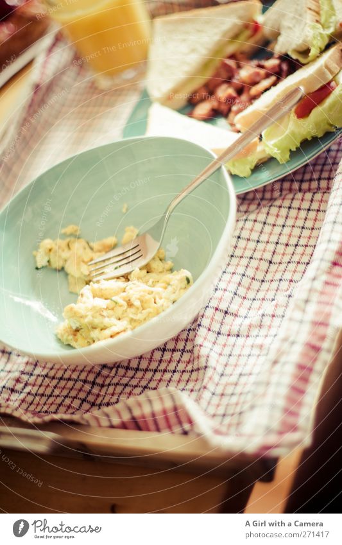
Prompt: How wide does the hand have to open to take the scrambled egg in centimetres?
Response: Around 9.0 centimetres across.

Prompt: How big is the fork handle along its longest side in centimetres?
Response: Maybe 11.9 centimetres.

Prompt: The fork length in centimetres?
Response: Roughly 18.5 centimetres at its longest.

